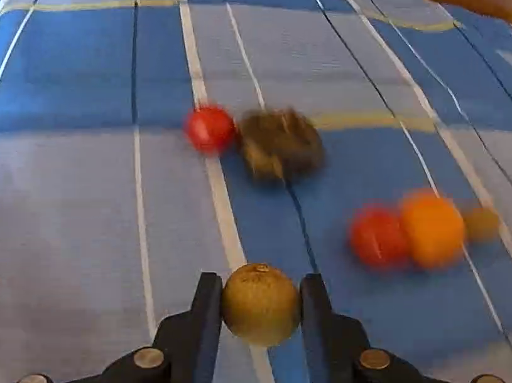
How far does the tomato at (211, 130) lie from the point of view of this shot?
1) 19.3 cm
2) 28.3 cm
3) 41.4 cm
1
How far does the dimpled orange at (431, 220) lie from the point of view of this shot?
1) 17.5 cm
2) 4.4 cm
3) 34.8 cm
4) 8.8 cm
1
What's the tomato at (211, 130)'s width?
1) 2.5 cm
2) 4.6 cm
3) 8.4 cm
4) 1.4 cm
1
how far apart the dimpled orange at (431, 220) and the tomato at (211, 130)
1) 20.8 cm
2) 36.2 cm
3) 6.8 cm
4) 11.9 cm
4
